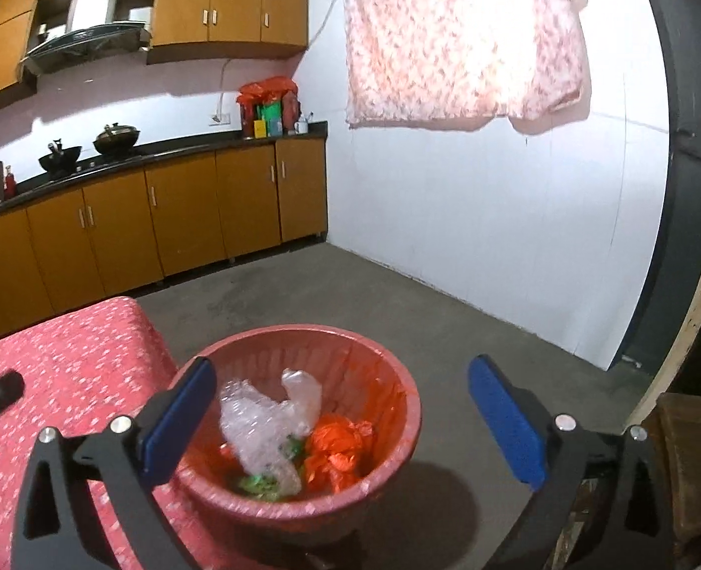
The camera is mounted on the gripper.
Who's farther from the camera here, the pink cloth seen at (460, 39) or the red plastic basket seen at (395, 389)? pink cloth
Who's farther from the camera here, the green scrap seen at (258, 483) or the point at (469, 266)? point at (469, 266)
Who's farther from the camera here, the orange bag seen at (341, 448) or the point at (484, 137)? point at (484, 137)
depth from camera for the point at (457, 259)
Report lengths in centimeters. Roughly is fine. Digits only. 136
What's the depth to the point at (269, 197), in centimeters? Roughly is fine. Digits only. 178
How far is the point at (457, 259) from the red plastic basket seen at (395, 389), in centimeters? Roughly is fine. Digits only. 115
